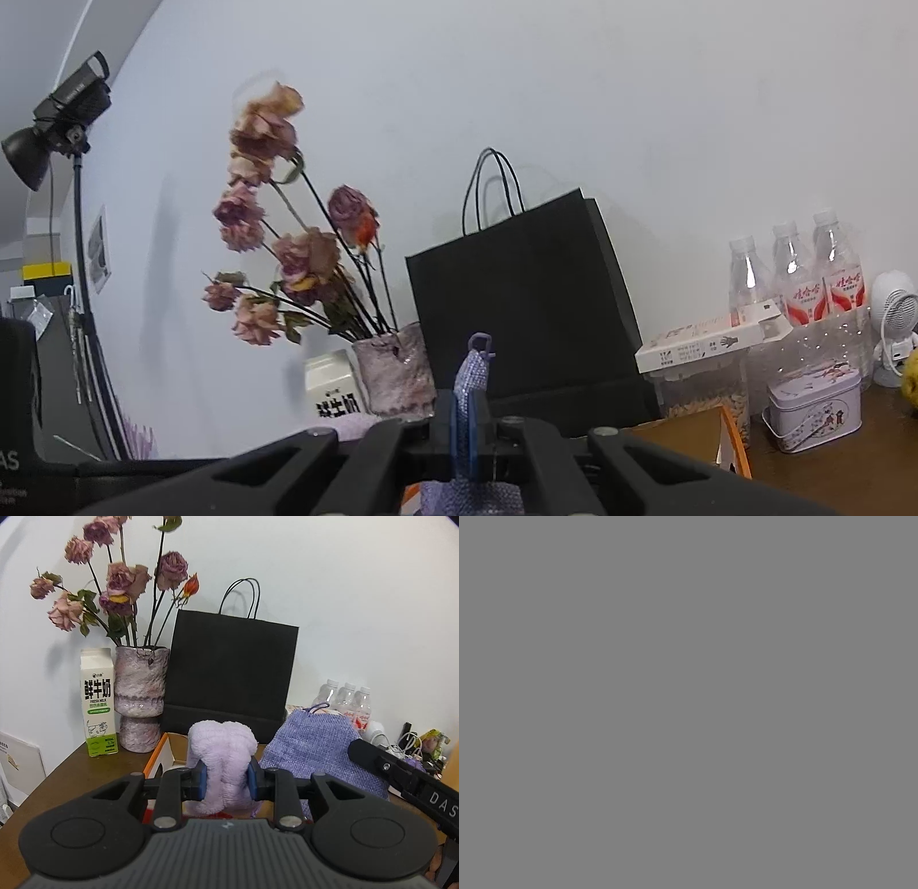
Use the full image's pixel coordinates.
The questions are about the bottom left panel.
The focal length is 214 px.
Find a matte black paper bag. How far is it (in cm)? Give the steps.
Pixel: (233, 671)
Endpoints: (168, 668), (288, 686)
Size in the image = sqrt((288 - 168)**2 + (686 - 668)**2) = 121 px
Physical size ~ 25.1 cm
Distance = focal length * physical size / size in the image = 214 * 25.1 / 121 = 44.4 cm
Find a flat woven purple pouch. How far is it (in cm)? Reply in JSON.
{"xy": [318, 748], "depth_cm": 16.8}
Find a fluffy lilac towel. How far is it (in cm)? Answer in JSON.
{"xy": [222, 763], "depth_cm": 12.6}
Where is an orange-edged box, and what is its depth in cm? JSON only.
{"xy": [156, 760], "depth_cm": 34.2}
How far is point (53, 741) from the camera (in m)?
0.572
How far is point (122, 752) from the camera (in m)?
0.450
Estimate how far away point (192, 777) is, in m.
0.104
